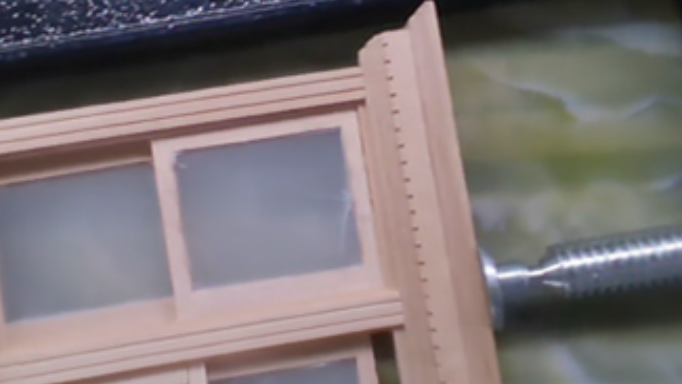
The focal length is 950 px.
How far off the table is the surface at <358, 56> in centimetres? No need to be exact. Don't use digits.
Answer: zero centimetres
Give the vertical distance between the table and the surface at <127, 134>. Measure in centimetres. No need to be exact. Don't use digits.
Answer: two centimetres
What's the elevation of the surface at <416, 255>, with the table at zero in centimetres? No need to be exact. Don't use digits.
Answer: two centimetres
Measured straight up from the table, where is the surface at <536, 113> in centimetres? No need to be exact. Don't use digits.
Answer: zero centimetres
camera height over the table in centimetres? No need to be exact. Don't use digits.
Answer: twenty-eight centimetres
